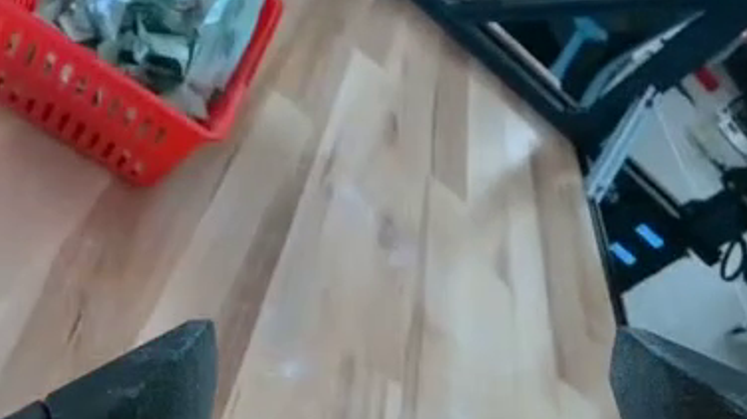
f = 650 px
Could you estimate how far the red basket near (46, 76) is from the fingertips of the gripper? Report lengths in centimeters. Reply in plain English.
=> From the fingertips, the distance to the red basket near (46, 76) comes to 21.5 cm.
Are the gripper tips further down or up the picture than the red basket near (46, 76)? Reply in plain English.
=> In the picture, the gripper tips appear further down.
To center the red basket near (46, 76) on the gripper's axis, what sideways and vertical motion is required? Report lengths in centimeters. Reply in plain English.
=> The sideways and vertical offset from the gripper's axis to the red basket near (46, 76) is 13.7 cm left and 3.3 cm up.
